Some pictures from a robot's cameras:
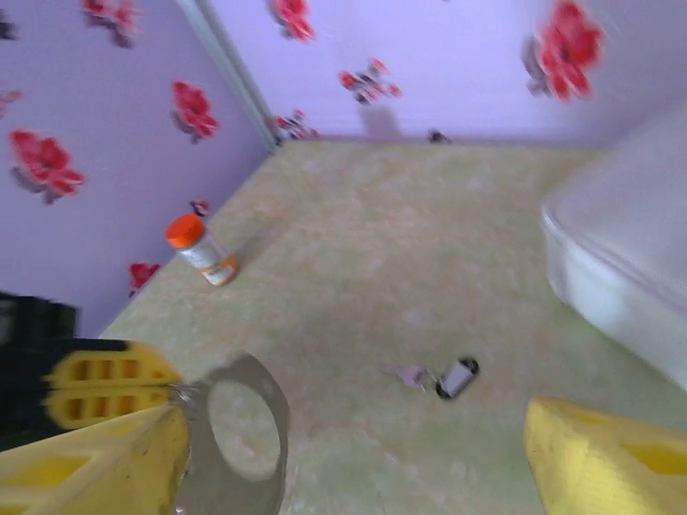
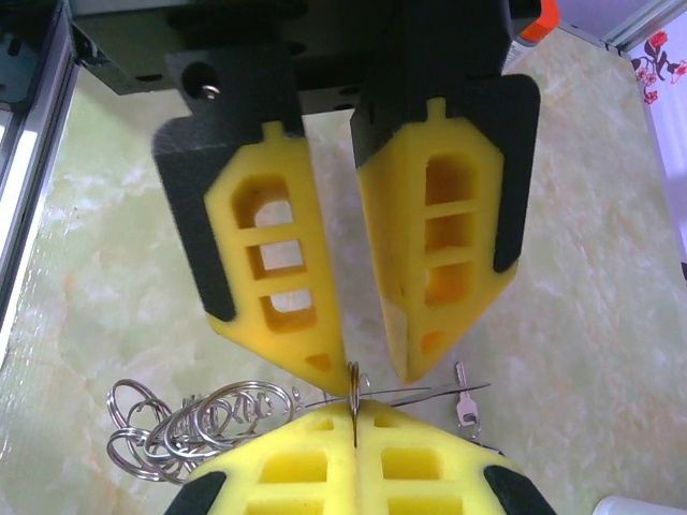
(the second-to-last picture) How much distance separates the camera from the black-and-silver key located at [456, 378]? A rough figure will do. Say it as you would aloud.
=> Thirty-nine centimetres
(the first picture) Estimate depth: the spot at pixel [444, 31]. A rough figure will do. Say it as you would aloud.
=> Fifty-five centimetres
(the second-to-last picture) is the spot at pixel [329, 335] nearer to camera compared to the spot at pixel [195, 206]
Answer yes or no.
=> Yes
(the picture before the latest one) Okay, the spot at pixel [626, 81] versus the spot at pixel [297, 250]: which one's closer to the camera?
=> The spot at pixel [626, 81]
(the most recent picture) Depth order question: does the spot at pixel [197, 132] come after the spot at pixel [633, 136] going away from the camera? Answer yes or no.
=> No
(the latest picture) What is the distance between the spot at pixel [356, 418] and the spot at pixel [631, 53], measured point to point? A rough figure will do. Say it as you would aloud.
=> Eighty-six centimetres
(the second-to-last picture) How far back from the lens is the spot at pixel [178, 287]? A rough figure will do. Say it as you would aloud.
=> Sixty-seven centimetres
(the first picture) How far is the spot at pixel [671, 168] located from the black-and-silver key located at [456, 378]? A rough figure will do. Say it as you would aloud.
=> Twenty-five centimetres
